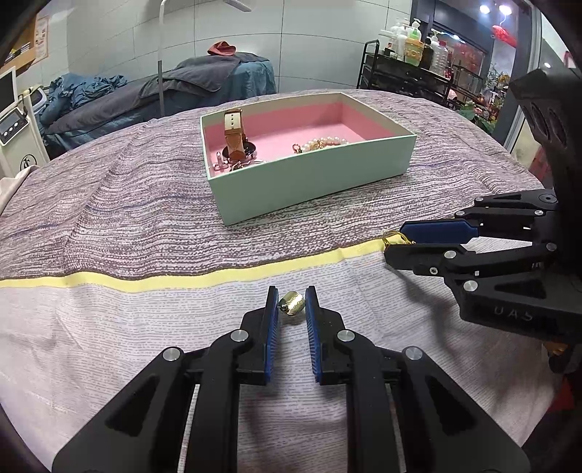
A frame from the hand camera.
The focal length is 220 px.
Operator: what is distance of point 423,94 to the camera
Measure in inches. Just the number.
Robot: 26.7
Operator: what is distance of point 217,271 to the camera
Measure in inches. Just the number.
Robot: 5.8
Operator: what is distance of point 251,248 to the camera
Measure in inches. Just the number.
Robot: 6.5
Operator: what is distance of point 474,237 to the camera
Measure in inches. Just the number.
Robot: 4.3
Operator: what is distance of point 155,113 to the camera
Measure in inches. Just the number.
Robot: 27.3
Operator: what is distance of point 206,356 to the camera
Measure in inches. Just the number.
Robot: 2.8
